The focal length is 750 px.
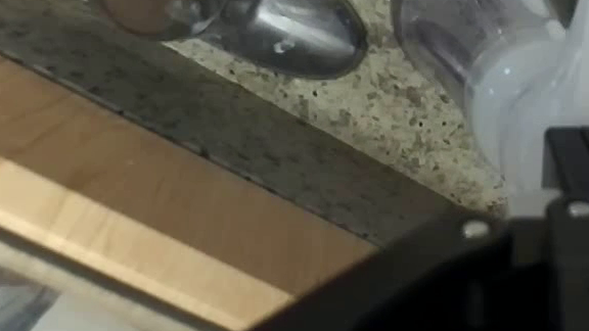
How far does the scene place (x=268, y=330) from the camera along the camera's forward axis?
102 mm

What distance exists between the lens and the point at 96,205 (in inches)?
8.84

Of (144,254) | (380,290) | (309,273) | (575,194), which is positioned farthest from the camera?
(309,273)

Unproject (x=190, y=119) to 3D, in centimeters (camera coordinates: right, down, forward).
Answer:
(-3.8, -1.8, 29.9)

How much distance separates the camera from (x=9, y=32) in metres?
0.28

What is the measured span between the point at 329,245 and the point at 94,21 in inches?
5.63

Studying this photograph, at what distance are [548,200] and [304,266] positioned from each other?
13.1 cm

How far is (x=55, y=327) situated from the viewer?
42.2 cm

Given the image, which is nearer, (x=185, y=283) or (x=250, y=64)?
(x=185, y=283)

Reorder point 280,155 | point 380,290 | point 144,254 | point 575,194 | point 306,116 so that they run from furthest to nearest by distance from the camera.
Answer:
point 306,116, point 280,155, point 144,254, point 575,194, point 380,290

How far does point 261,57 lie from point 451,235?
230 millimetres

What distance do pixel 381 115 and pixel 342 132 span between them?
0.067 feet

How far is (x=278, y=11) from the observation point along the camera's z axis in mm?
324

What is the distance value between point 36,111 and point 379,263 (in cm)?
16.5

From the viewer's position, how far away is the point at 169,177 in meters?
0.26

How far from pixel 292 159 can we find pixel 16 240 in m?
0.12

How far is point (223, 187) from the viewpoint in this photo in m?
0.27

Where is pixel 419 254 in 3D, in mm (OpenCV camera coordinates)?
(19, 14, 114)

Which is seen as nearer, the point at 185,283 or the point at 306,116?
the point at 185,283

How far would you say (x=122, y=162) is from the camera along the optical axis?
248 millimetres

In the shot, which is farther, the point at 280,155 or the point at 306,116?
the point at 306,116

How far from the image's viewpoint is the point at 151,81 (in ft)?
1.02

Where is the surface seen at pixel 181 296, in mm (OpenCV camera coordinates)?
(-30, 36, 225)
